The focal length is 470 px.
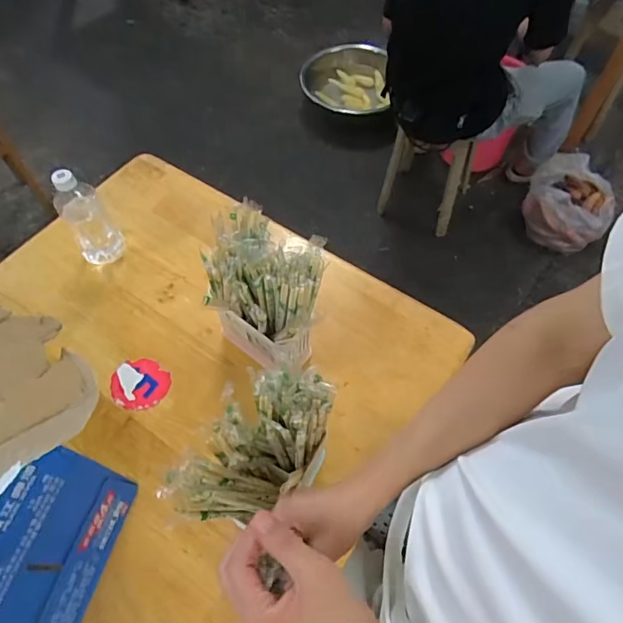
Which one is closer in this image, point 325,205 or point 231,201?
point 231,201

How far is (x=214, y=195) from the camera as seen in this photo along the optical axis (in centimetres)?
90.6

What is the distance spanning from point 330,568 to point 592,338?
0.276 metres

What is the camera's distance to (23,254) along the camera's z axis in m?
0.853

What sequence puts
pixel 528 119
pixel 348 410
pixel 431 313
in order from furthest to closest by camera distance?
1. pixel 528 119
2. pixel 431 313
3. pixel 348 410

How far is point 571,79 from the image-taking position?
1.390m

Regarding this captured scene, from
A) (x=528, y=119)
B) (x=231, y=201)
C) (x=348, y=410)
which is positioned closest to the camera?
(x=348, y=410)

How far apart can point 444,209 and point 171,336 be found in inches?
45.70

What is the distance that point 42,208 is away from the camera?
1811 mm

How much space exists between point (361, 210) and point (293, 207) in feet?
0.843

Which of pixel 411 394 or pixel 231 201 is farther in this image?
pixel 231 201

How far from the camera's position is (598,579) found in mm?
218

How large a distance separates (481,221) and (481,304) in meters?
0.439

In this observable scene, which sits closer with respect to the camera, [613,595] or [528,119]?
[613,595]

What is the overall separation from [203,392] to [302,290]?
0.278m

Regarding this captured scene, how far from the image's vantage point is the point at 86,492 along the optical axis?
55.3 cm

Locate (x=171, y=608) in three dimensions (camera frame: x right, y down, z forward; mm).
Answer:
(-173, 367, 586)

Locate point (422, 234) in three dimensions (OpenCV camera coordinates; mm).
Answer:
(417, -289, 1782)

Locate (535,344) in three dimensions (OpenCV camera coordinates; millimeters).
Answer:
(192, 28, 406)

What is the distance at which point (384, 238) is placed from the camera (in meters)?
1.749

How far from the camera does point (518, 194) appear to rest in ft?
5.994

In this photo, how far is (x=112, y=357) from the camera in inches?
29.89

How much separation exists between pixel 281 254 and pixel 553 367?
12.77 inches
